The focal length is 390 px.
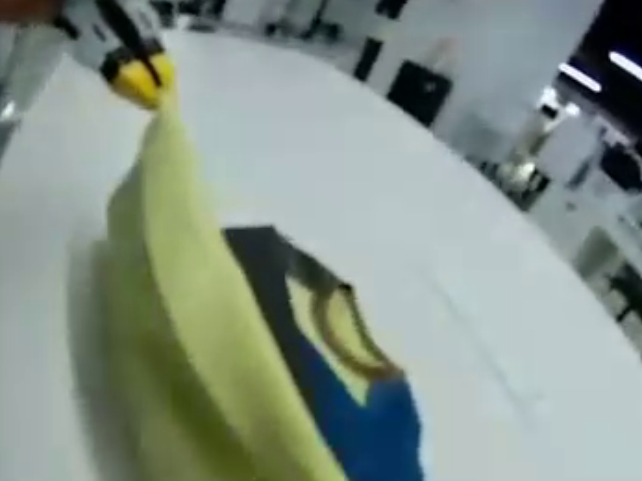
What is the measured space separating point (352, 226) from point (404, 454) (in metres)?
0.34

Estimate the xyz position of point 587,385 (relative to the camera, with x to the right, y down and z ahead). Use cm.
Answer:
(44.4, 21.3, 49.8)

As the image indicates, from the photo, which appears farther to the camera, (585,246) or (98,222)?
(585,246)

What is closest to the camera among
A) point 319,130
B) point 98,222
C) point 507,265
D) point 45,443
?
point 45,443

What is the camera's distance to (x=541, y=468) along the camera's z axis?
32.8 centimetres

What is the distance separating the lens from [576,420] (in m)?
0.42

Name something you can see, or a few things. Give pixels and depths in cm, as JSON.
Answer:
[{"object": "table", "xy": [537, 468], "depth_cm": 32.8}, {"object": "garment", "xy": [206, 337], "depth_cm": 14.5}]

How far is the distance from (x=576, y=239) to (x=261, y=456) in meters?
2.44

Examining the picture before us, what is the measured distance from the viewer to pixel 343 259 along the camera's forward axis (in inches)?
19.28

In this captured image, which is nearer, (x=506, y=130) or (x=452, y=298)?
(x=452, y=298)

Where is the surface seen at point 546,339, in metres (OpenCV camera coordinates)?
(0.372, 0.145, 0.546)

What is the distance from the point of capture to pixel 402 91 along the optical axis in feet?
8.97

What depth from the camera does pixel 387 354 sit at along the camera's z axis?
38.3 centimetres

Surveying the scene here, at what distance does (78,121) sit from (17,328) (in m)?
0.46

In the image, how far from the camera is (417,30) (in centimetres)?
286.9

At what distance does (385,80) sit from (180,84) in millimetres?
2667

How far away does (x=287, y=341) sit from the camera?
341 millimetres

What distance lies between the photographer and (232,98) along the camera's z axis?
2.830 feet
